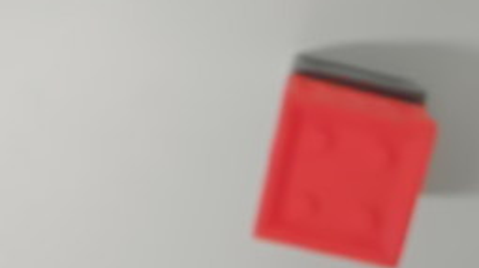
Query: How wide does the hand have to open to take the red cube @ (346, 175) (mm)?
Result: 55 millimeters
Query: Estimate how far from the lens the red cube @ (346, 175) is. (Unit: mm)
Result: 334 millimeters
